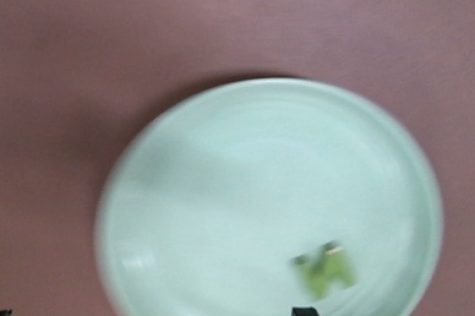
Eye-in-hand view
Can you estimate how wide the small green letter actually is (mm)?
~35 millimeters
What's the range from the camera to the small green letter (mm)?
~298 millimeters
